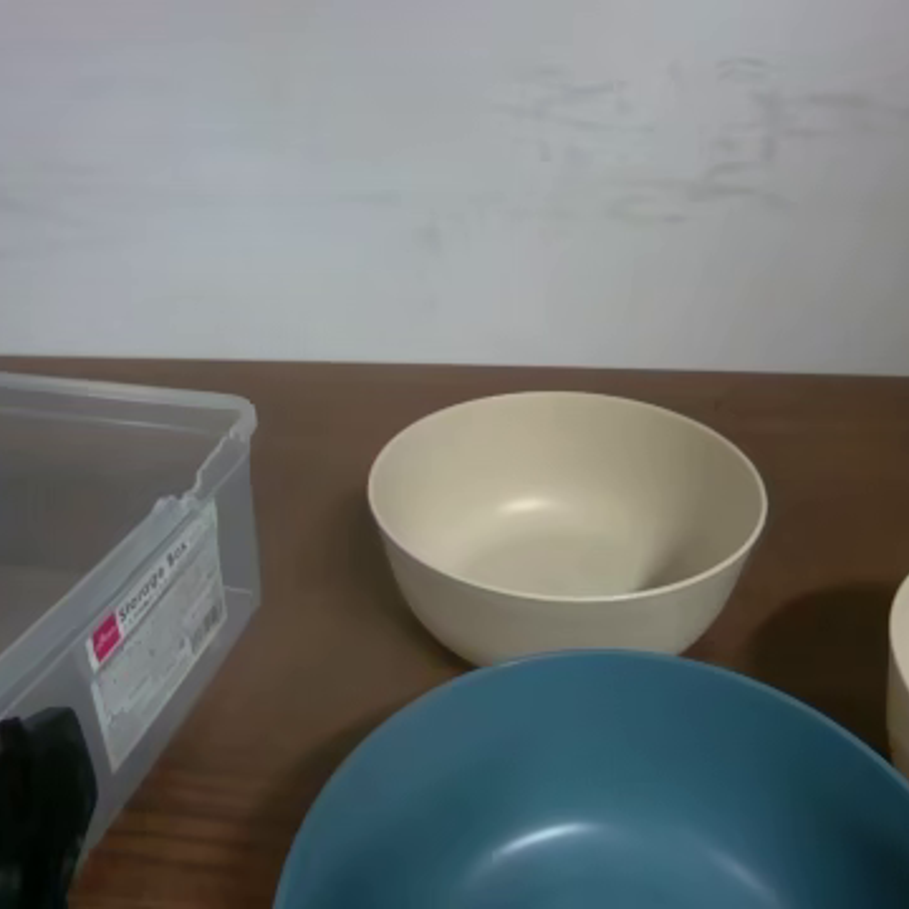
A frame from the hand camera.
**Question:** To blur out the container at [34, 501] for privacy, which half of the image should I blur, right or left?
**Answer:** left

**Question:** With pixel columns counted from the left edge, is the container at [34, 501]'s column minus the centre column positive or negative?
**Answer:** negative

